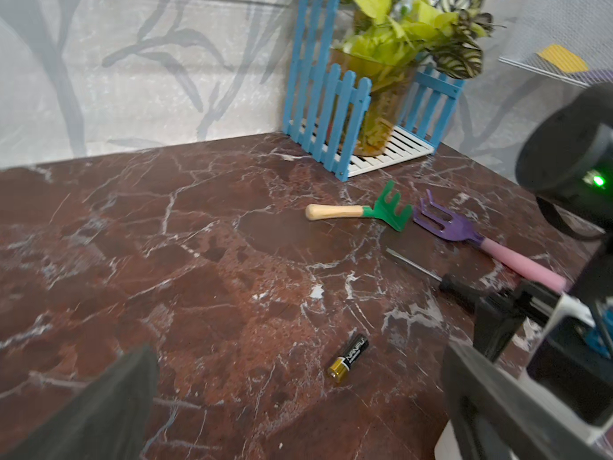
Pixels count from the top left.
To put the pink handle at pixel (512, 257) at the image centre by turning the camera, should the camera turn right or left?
right
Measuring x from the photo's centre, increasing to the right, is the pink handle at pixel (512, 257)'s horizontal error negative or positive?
positive
